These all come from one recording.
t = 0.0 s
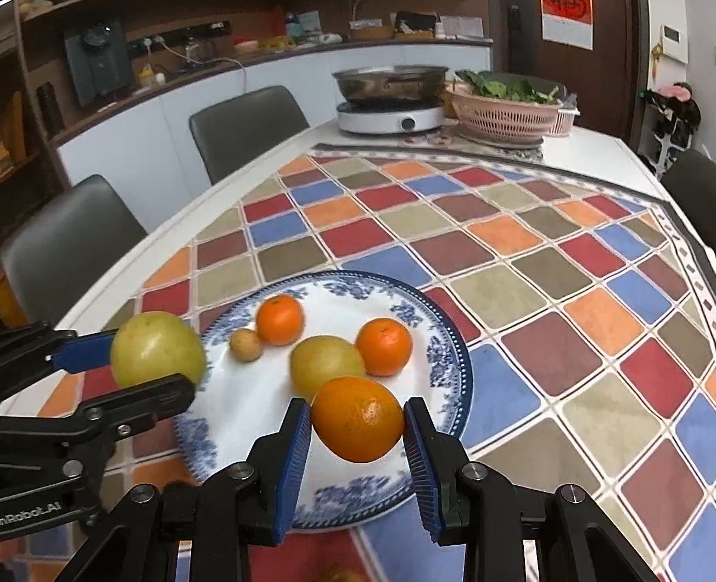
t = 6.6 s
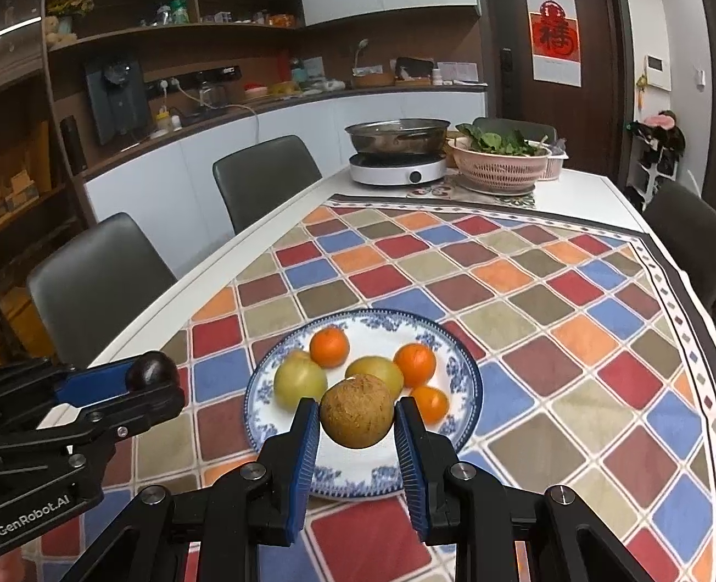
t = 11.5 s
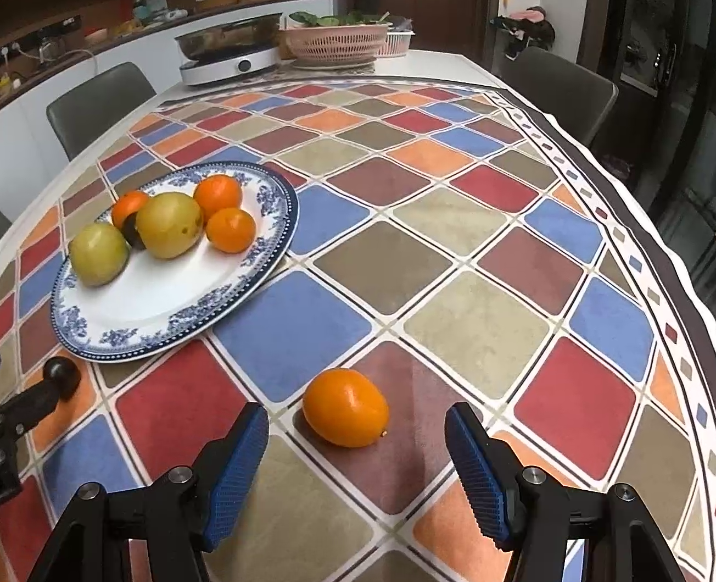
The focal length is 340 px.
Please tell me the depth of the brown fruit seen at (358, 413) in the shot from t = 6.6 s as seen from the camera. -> Approximately 10.9cm.
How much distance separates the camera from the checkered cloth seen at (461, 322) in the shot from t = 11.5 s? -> 18.5cm.
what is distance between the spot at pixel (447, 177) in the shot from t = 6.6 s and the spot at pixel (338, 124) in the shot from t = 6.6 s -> Roughly 131.4cm in a straight line.
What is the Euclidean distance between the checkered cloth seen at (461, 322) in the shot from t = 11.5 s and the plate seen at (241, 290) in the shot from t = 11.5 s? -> It comes to 12.6cm.
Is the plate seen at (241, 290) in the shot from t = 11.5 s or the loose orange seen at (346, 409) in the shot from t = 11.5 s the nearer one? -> The loose orange, I think.
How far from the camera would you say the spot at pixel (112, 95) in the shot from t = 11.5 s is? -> Estimated at 63.7cm.
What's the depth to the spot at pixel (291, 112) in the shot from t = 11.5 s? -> Looks like 42.0cm.
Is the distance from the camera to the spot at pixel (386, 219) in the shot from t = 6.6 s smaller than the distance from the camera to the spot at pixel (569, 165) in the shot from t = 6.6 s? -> Yes.
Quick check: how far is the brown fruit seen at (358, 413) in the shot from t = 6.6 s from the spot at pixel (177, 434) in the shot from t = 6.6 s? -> I'd say 26.5cm.
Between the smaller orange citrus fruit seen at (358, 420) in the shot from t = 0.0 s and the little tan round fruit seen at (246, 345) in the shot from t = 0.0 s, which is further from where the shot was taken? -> It would be the little tan round fruit.
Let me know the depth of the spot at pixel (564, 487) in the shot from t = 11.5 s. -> Close to 6.2cm.
